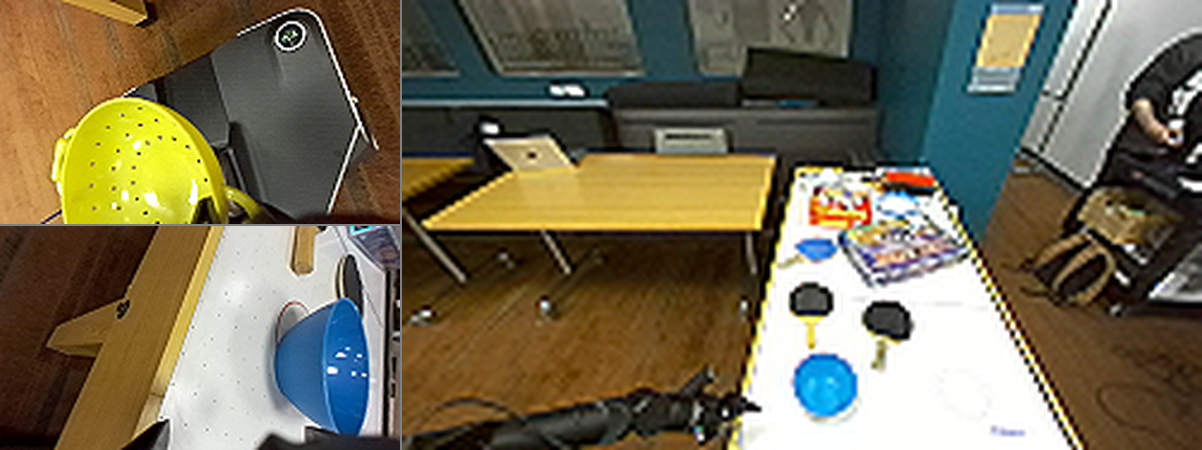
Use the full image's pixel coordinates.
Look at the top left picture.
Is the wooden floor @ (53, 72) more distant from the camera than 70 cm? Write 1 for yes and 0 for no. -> 1
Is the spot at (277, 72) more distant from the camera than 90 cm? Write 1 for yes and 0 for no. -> 0
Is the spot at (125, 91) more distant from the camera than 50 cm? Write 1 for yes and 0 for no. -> 1
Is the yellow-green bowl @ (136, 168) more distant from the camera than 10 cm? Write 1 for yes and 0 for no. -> 1
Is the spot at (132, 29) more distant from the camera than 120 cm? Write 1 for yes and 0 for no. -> 0
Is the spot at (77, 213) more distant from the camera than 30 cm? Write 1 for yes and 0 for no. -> 0
